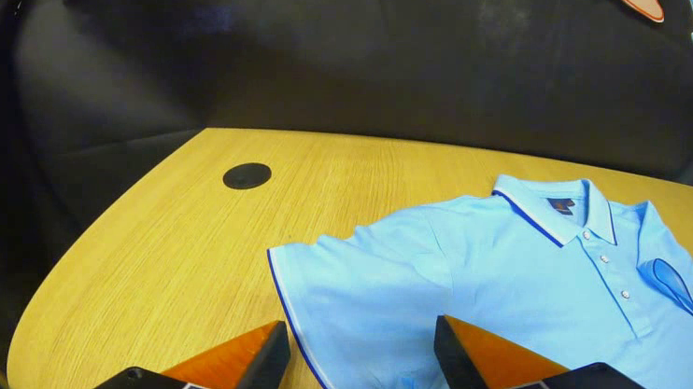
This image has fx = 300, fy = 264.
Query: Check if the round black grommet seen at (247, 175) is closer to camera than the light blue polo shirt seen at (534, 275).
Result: no
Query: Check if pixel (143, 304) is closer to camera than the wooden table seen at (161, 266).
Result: yes
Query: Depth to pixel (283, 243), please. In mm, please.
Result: 222 mm.
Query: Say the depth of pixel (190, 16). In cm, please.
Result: Maybe 27.9 cm.
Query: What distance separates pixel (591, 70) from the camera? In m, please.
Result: Approximately 0.273 m.
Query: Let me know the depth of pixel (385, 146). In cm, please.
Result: Roughly 37.7 cm.
